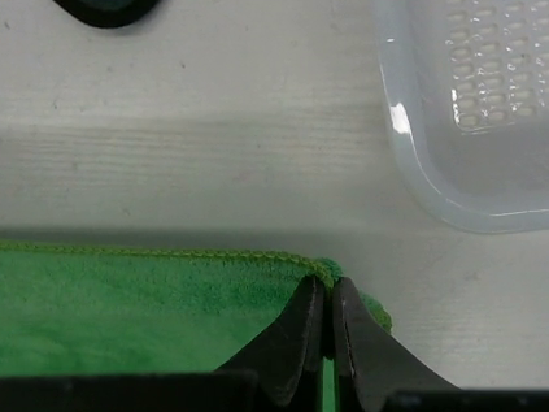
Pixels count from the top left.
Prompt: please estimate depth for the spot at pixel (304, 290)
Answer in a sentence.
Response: It's roughly 12.9 cm from the lens.

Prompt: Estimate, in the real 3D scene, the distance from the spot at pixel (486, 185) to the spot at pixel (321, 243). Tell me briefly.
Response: Around 11.5 cm, point to point.

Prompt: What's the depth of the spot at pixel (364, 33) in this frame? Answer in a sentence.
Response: It's 28.9 cm away.

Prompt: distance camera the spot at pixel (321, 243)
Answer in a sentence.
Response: It's roughly 30.0 cm from the lens.

